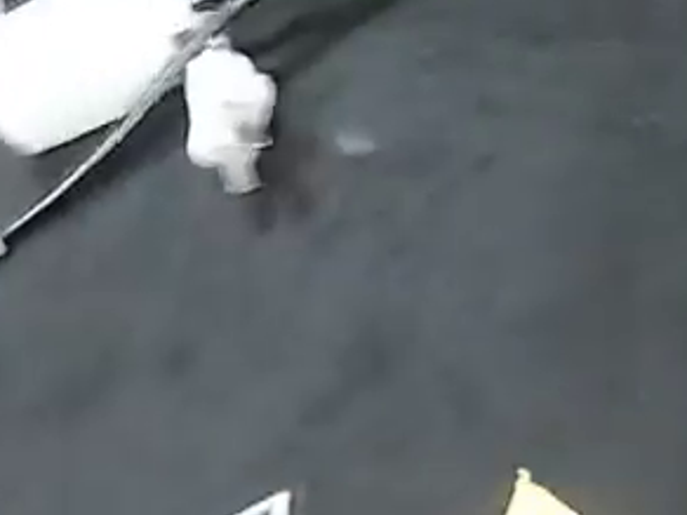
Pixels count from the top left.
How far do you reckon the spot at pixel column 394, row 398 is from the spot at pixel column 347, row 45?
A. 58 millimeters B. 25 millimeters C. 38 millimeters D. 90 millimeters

D.

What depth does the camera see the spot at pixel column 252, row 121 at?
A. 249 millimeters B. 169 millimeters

A.

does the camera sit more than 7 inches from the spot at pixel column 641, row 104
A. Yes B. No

A.

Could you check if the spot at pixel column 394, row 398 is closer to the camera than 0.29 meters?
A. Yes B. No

A.

